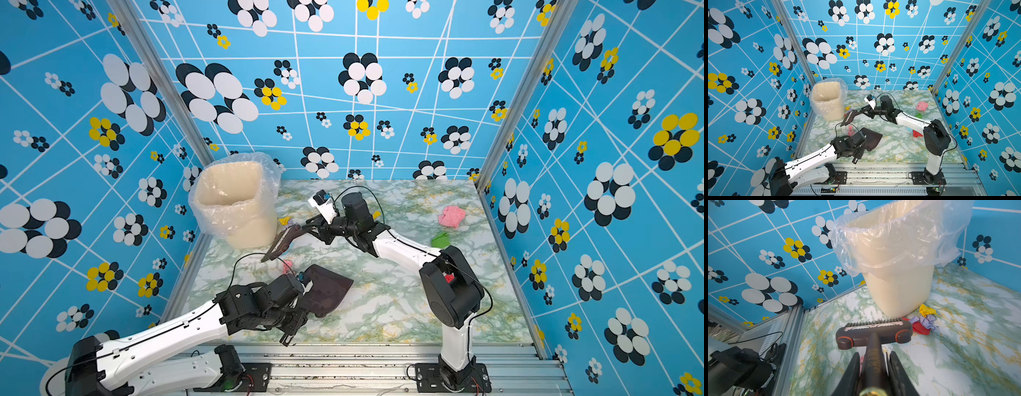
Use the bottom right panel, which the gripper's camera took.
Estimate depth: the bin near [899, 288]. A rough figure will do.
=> 270 millimeters
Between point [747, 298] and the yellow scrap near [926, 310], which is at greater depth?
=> Point [747, 298]
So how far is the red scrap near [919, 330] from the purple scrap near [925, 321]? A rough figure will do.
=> 29 millimeters
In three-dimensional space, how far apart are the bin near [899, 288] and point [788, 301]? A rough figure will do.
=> 582 millimeters
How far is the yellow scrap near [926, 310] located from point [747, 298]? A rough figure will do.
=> 751 millimeters
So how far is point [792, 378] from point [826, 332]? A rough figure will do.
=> 146 millimeters
